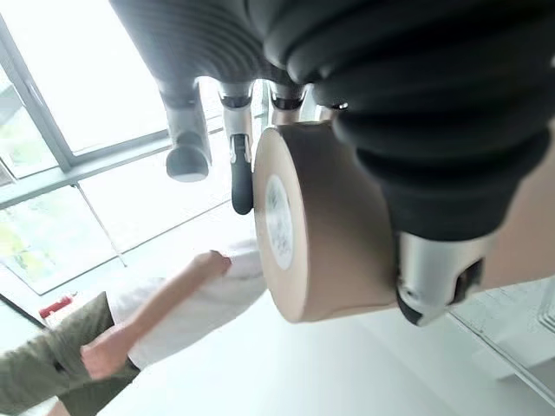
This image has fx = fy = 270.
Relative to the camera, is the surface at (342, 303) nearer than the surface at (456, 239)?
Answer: nope
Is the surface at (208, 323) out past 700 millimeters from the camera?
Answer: yep
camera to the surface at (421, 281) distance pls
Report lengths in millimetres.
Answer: 80
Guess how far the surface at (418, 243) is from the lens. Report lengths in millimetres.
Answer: 74
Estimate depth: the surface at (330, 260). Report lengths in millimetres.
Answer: 89
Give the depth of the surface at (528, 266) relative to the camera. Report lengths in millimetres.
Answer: 99
